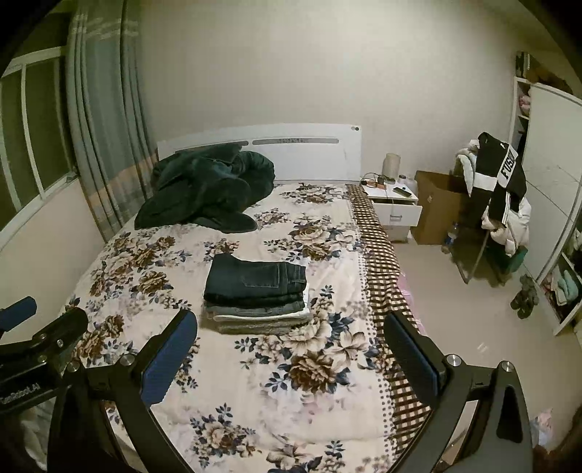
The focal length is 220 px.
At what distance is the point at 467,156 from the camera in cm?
118.8

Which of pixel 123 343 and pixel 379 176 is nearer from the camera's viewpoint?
pixel 123 343

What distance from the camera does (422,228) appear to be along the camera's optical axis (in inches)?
66.82

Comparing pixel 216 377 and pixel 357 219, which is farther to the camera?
pixel 357 219

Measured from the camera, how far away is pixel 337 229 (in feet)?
4.137

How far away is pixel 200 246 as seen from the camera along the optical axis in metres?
1.213

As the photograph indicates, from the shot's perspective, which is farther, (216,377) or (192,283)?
(192,283)

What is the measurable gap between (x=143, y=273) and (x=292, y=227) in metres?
0.919

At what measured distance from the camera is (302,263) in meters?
1.072

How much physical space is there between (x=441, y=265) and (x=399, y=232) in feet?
1.611

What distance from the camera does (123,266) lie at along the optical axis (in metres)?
1.095

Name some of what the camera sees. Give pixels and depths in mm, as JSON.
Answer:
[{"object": "white nightstand", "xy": [395, 206], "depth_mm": 1516}, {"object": "cardboard box", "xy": [437, 207], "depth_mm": 1512}]

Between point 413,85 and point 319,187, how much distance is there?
1.193m

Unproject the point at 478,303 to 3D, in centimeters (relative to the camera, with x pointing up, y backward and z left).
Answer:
(-46.4, -126.8, -148.6)

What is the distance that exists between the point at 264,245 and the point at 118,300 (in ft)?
2.931

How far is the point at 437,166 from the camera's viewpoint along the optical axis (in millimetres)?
1619

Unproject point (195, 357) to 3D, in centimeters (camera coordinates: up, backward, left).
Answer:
(-42.4, -71.6, 36.7)

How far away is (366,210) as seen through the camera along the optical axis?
141.0cm
